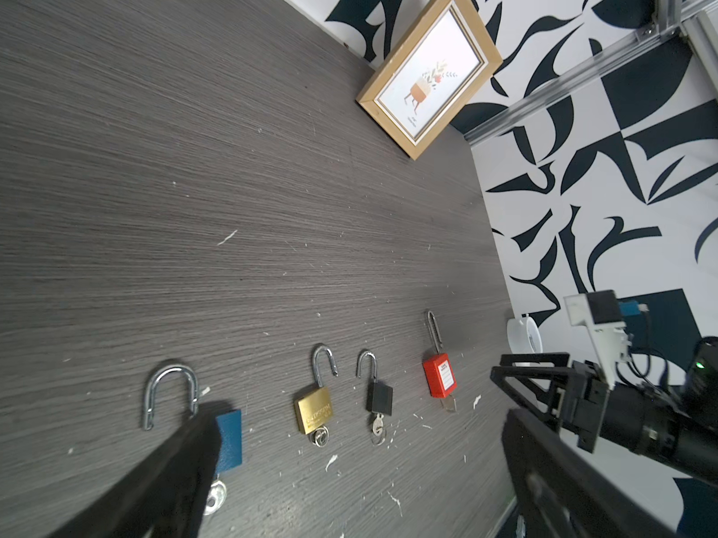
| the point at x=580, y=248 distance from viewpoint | 69.4 centimetres |
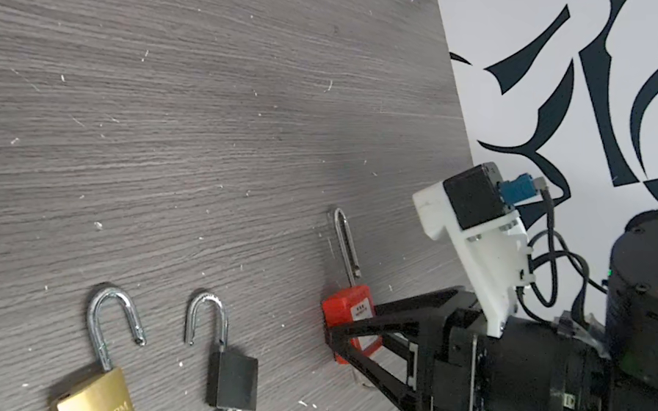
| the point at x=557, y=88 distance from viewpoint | 74.2 centimetres |
